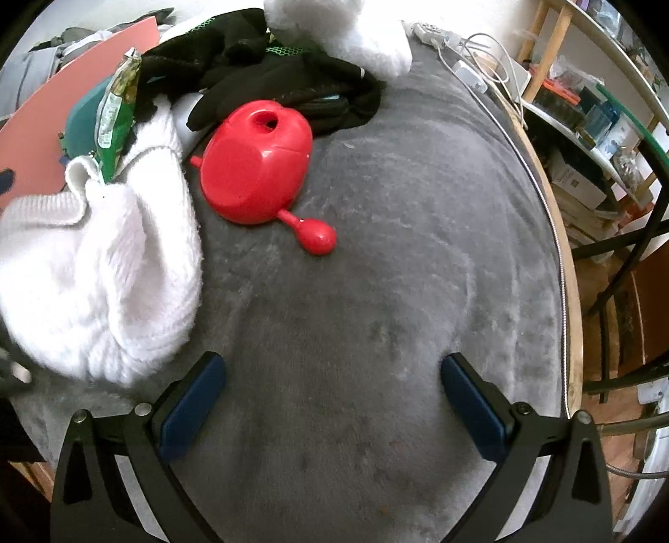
Prompt: Which sits in front relative to the camera, point (411, 180) or point (407, 475)?
Response: point (407, 475)

Prompt: Identify whichever of point (362, 183) and point (280, 363) lies farther from the camera.
Response: point (362, 183)

Prompt: I'd like to know the distance between point (243, 490) and point (411, 180). Report lengths in inches.
Response: 7.2

Prompt: Tell me the distance from the viewpoint to point (261, 137). Report lengths in inches.
Response: 4.0

Prompt: is point (426, 152) further away than 2.9 inches from cam
Response: yes

